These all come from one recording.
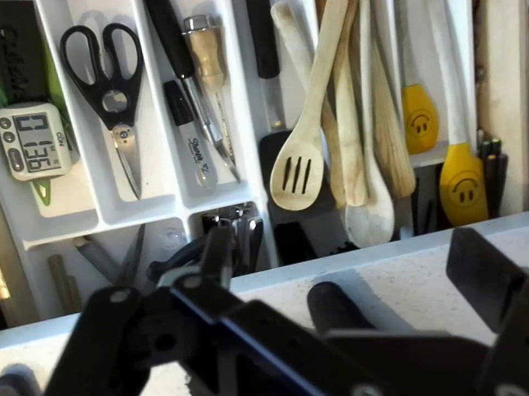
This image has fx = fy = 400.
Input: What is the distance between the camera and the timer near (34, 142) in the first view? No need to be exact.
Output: 18in
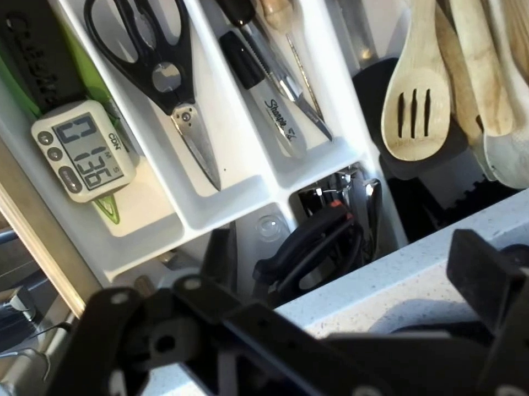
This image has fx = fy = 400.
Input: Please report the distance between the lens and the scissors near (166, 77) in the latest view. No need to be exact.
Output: 14in
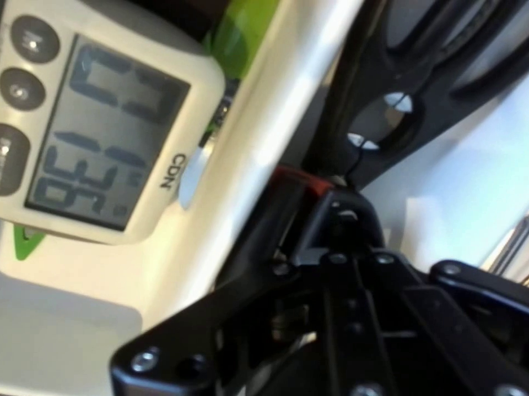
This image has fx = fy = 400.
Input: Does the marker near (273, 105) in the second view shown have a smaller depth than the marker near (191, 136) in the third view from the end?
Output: yes
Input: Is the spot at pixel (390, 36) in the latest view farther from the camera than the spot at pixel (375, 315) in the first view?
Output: no
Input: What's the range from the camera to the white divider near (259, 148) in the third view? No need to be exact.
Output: 5in
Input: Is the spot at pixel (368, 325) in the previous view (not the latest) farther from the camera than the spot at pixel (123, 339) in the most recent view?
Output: yes
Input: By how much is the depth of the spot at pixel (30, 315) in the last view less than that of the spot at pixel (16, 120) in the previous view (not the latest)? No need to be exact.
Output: 6in
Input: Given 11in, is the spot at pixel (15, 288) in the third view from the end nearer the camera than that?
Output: no
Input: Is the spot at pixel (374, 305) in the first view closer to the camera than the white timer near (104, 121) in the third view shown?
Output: no
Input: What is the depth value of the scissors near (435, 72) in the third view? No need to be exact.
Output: 5in
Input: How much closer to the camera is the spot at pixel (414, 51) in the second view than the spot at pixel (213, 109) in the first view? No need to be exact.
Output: 6in
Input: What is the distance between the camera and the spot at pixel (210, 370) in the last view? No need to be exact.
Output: 3in
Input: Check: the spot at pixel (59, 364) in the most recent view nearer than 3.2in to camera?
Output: no
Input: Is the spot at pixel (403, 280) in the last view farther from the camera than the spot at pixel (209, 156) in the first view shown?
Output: no
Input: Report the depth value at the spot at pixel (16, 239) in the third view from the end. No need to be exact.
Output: 18in
